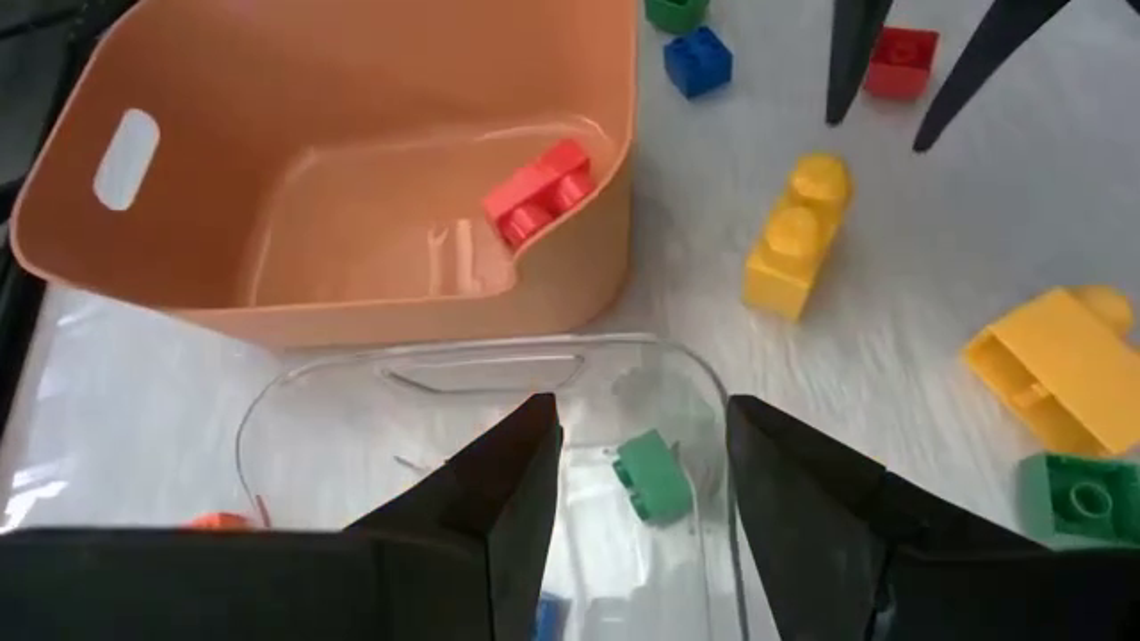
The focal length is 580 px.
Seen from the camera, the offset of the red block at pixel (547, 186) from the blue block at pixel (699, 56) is 0.09 metres left, 0.09 metres down and 0.03 metres back.
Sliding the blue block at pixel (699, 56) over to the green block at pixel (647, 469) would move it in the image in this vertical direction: down.
